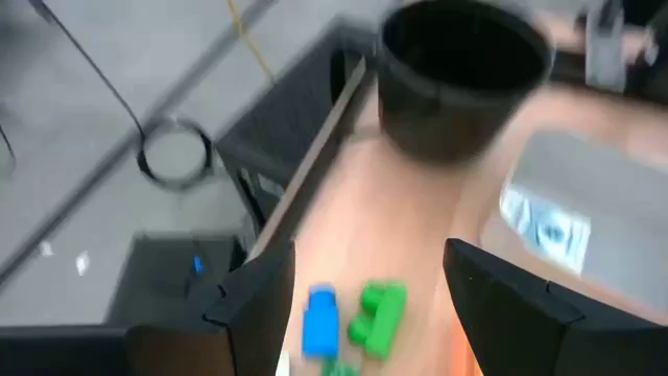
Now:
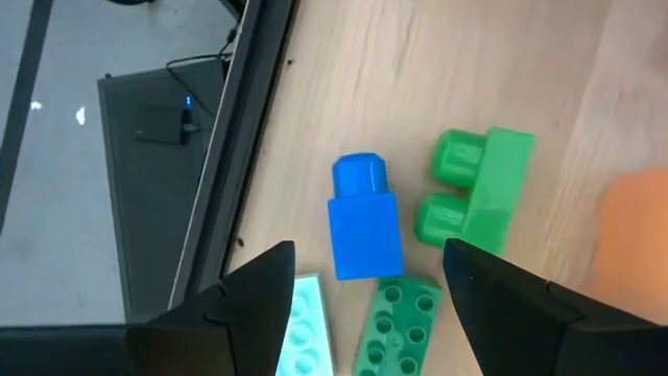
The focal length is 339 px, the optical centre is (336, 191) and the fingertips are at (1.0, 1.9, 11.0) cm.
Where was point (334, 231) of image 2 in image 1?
[304, 326]
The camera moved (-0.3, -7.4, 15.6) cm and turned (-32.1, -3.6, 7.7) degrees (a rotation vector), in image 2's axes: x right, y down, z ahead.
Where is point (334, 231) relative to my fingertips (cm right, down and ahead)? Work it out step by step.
In image 1: (304, 326)
Lens distortion: small
Corrected for the turn = (304, 326) rotated by (32.1, 3.6, -7.7) degrees = (332, 131)
Parallax in y = 131 - 231 = -100 px
Pixels from centre = 131 - 191 = -60 px
Depth = (focal length * move down - pixels from centre * move ahead) / parallax = (339 * (-7.4) - (-60) * 15.6) / (-100) = (-2508.6 - (-936)) / (-100) = -1572.6 / (-100) = 15.7 cm
Right of the camera = (x - centre x) * depth / focal length = (334 - 336) * 15.7 / 339 = -0.1 cm
Down from the camera = (y - centre y) * depth / focal length = (231 - 191) * 15.7 / 339 = 1.9 cm
Offset = (right, down, depth) - fingertips = (-0.1, 1.9, 15.7) - (1.0, 1.9, 11.0) = (-1.1, 0.0, 4.7) cm
Is that point where the fingertips would close? no
